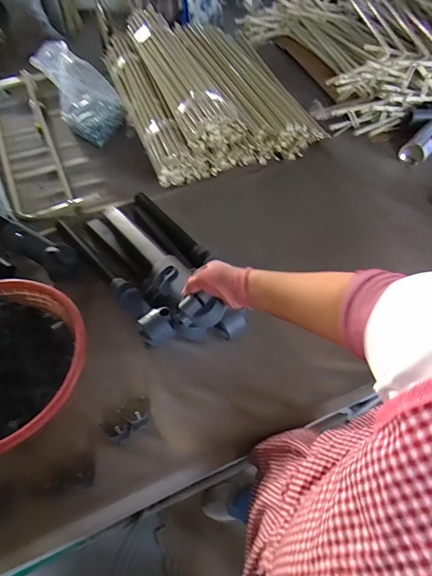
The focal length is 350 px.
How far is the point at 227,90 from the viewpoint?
3.329 ft

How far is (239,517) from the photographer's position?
1104 mm

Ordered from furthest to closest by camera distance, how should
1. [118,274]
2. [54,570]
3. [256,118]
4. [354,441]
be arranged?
[54,570], [256,118], [118,274], [354,441]

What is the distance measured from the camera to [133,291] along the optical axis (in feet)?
2.272

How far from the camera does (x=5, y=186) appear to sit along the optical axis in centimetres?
90.9

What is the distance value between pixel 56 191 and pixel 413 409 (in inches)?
38.36

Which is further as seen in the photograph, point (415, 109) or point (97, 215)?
point (415, 109)

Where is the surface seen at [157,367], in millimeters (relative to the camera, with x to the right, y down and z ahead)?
(-110, 150, 662)

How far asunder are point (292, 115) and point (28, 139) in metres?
0.776

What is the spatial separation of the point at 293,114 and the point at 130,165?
48.9cm

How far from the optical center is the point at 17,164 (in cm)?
99.2

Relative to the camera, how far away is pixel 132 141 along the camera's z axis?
3.384ft

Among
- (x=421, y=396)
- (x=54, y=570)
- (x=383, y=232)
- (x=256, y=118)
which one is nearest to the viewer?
(x=421, y=396)

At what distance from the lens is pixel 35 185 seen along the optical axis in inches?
37.31

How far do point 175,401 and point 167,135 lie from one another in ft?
2.181

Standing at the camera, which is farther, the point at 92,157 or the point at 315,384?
the point at 92,157

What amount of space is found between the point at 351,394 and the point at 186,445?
0.309 m

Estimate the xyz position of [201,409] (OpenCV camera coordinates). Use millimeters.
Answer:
(-26, 217, 626)

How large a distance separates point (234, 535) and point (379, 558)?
3.654 feet

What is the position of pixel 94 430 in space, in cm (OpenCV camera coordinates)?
(-20.5, 24.1, 59.4)

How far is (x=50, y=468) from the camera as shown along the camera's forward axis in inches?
22.11

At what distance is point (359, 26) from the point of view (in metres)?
1.346

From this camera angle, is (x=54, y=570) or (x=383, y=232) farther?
(x=54, y=570)
